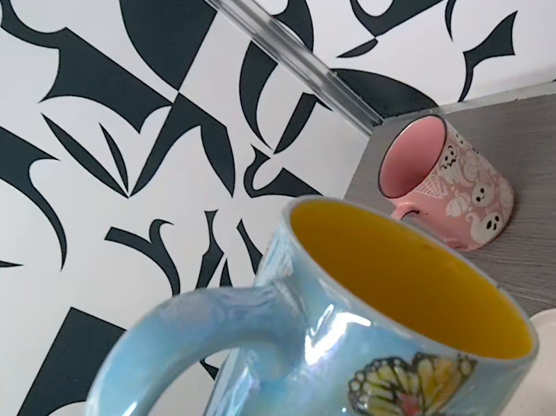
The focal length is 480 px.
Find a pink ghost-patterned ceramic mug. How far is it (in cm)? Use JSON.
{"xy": [436, 180], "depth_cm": 43.2}
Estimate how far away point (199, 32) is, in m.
0.688
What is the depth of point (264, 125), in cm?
75.8
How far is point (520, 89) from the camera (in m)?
0.582
